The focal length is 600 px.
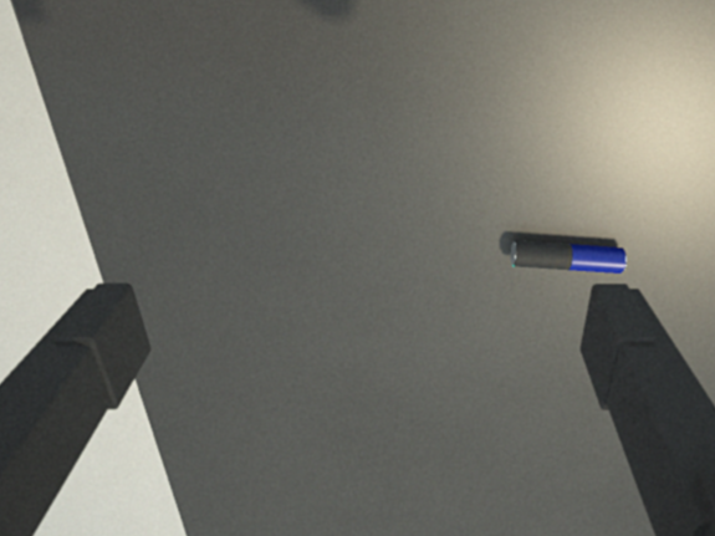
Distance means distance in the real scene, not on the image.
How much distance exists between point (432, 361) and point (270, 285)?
80 millimetres

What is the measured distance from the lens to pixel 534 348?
26.5cm

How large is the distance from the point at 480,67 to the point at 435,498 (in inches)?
9.03

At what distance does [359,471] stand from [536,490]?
0.314 feet

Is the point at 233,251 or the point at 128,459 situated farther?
the point at 128,459

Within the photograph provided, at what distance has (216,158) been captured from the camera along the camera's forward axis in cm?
22.6

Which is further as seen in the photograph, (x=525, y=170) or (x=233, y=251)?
(x=233, y=251)

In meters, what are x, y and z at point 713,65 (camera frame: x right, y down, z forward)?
(0.121, -0.069, 0.194)

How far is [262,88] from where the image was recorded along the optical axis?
211 mm

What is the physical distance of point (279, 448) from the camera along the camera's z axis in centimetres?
31.0

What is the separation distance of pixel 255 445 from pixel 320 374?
0.195ft

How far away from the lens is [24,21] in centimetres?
20.5

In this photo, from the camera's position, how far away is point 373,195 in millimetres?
230

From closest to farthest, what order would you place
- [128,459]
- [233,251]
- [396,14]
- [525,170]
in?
[396,14], [525,170], [233,251], [128,459]

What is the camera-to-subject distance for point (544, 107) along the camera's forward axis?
0.207 meters

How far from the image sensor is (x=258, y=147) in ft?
0.731

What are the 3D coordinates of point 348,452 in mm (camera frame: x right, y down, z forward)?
(-4, 94, 309)
